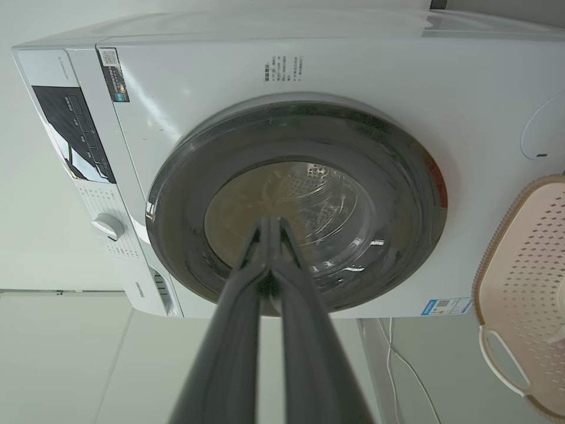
Query: From the camera's point of view, is the spot at (x=296, y=110) more than 20 cm away?
Result: yes
Query: Tell me the distance from the viewpoint to the spot at (x=241, y=37).
Result: About 33.7 cm from the camera.
Query: Using depth, how far is the spot at (x=375, y=368) from the spot at (x=296, y=110)?
Result: roughly 134.8 cm
Query: How far is the spot at (x=228, y=125) away from the spot at (x=241, y=37)?
Result: Roughly 10.4 cm.
Query: closer one? the spot at (x=228, y=125) / the spot at (x=483, y=269)
Result: The spot at (x=228, y=125), by the look of it.
Query: Which of the spot at (x=375, y=368) and the spot at (x=394, y=227) is the camera farther from?
Result: The spot at (x=375, y=368).
Query: Could you estimate how far the spot at (x=315, y=228) is from the camera?
Result: About 60.0 cm.
